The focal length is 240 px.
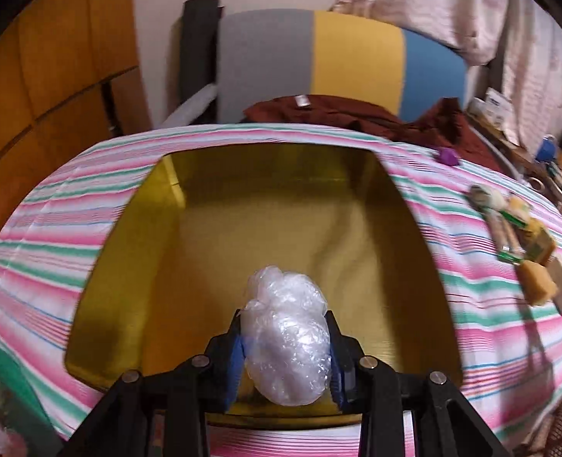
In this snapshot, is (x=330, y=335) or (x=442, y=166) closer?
(x=330, y=335)

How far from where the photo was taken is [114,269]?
0.177m

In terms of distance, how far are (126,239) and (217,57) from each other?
90.9 centimetres

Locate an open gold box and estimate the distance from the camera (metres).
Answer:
(269, 167), 0.297 metres

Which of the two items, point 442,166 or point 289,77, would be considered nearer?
point 442,166

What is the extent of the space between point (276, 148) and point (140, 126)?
3.830ft

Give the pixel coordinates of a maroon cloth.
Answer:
(342,113)

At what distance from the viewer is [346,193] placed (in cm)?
29.1

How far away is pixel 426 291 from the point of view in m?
0.158

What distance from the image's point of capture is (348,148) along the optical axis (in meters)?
0.274

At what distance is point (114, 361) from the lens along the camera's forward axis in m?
0.142

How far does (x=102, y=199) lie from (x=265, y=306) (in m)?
0.354

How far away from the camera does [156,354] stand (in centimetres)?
15.5

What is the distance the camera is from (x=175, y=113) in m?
0.586

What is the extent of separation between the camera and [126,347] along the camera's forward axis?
0.511ft

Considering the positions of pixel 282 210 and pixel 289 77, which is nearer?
pixel 282 210

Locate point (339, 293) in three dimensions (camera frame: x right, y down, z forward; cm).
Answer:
(5.1, 5.6, 19.6)

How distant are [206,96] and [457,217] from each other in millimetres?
841

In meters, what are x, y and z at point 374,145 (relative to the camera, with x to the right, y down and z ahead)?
(0.173, -0.158, 0.399)
